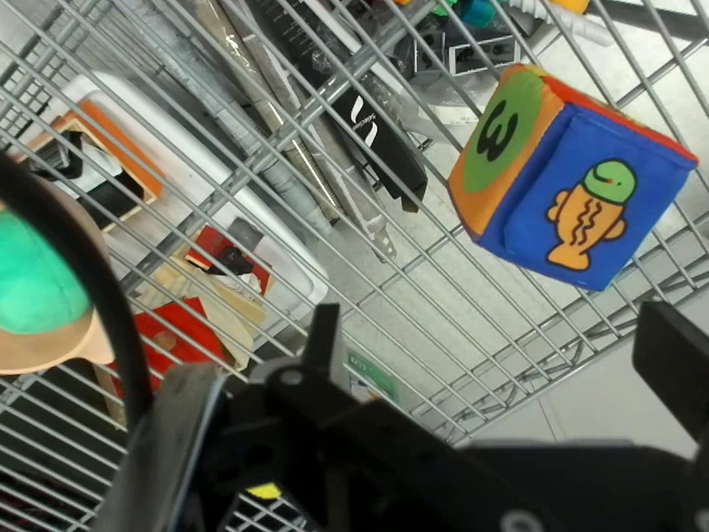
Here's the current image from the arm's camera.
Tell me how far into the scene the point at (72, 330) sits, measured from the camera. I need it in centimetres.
31.0 cm
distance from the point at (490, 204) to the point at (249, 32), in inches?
25.2 in
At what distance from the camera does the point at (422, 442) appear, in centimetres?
8.7 cm
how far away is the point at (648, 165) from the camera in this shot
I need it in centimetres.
24.7 cm
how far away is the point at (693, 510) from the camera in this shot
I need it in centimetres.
6.9 cm
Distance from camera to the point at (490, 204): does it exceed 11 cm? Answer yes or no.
Yes
